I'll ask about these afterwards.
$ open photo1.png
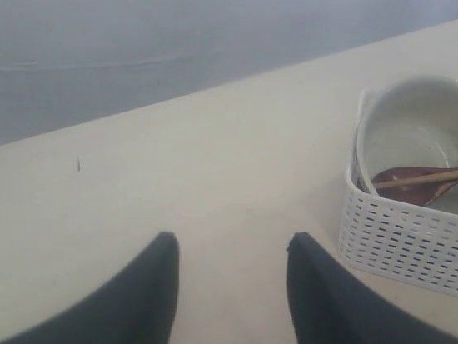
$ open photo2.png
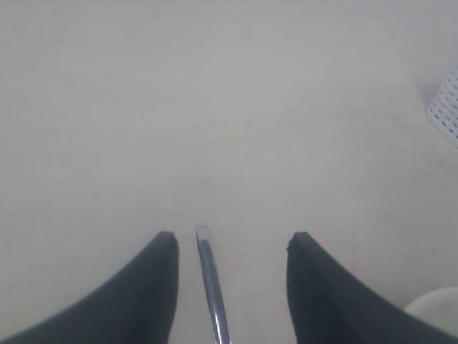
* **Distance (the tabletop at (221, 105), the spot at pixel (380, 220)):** 17.8 centimeters
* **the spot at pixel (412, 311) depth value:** 23.6 centimeters
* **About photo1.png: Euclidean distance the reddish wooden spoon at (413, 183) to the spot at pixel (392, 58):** 35.5 centimeters
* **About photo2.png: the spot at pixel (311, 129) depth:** 38.8 centimeters
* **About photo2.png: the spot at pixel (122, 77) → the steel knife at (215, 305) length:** 23.8 centimeters
